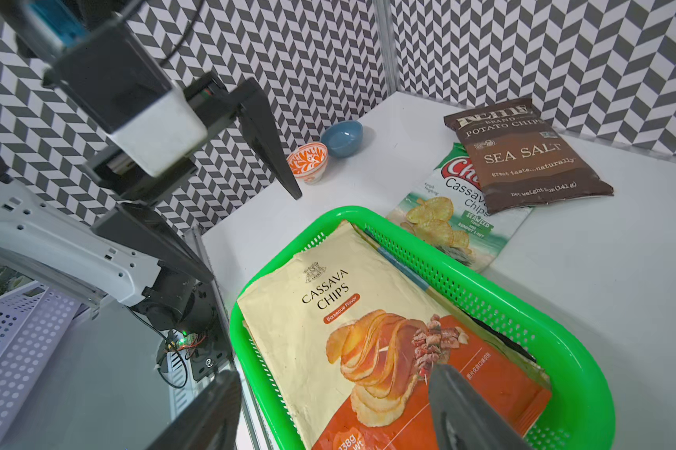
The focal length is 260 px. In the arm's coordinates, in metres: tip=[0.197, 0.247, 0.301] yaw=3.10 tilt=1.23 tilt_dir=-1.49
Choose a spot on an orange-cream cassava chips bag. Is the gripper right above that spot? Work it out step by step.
Orange-cream cassava chips bag: at (350, 326)
Going straight down, the gripper lands: below the picture
Gap right in the picture ≈ -0.027 m
Gap up in the picture ≈ 0.101 m
Picture right, in the arm's axes = (cos(yaw), sin(yaw)) = (cos(3.10), sin(3.10)) = (-0.999, 0.042)
Picture up, in the arm's axes = (-sin(yaw), cos(yaw)) = (-0.042, -0.999)
Move = gap right × picture right + gap up × picture up = -0.027 × (-0.999, 0.042) + 0.101 × (-0.042, -0.999) = (0.023, -0.102) m
Target = tip + move = (0.197, 0.247) + (0.023, -0.102) = (0.220, 0.145) m
Distance to move = √(0.023² + (-0.102)²) = 0.105 m
Lined up (within 0.02 m)? 0.105 ≥ 0.02, so no
